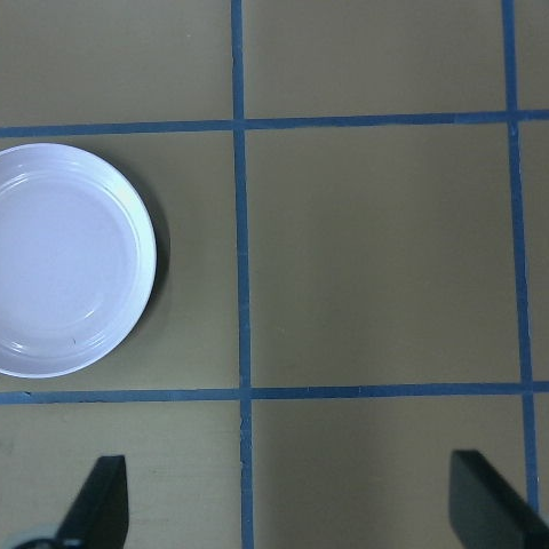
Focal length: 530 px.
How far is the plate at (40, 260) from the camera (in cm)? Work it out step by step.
Actual size: about 19.7 cm
Edges: (40, 144), (40, 376)
Apparent size = 376 - 144 = 232 px
Depth = focal length * actual size / apparent size = 530 * 19.7 / 232 = 45.0 cm
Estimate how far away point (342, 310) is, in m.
0.456
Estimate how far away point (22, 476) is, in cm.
45.3
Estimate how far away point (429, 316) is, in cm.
45.4
